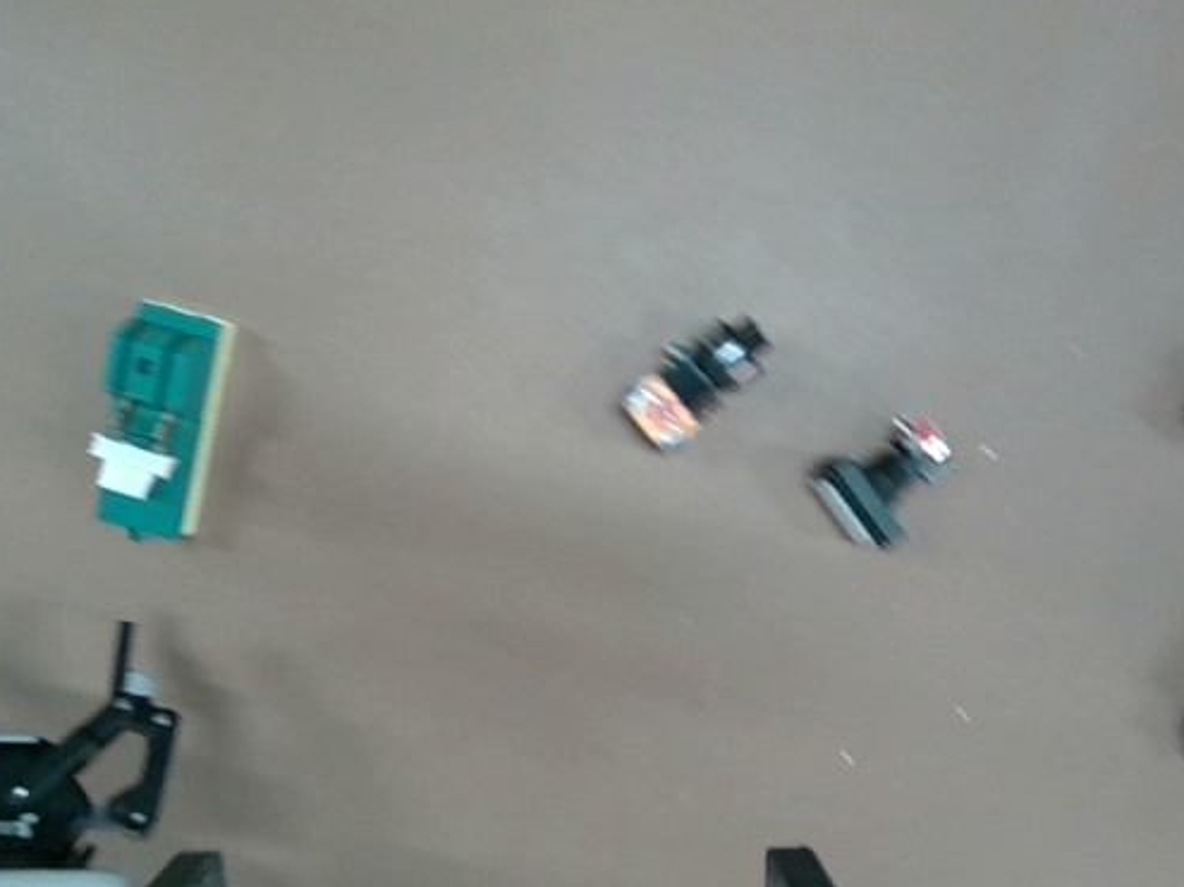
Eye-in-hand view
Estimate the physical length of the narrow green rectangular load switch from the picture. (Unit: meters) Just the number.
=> 0.125
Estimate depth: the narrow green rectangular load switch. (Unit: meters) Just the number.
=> 0.457
